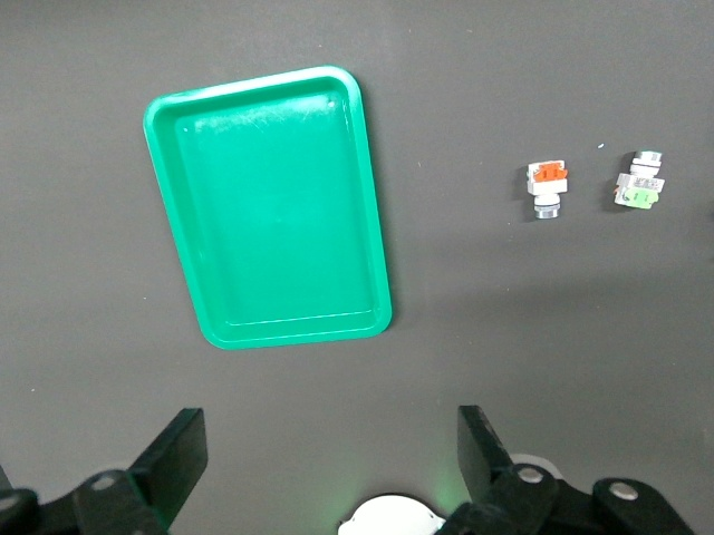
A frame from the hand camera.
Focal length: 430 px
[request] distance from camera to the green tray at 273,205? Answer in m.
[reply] It's 0.552 m away.
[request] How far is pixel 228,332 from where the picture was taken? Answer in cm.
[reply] About 60.0 cm.
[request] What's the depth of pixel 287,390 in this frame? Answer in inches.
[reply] Somewhere near 25.2 in.
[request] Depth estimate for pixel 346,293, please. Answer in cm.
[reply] Depth: 58.0 cm.
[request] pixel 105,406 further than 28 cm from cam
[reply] Yep.
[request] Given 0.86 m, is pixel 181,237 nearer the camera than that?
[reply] Yep.
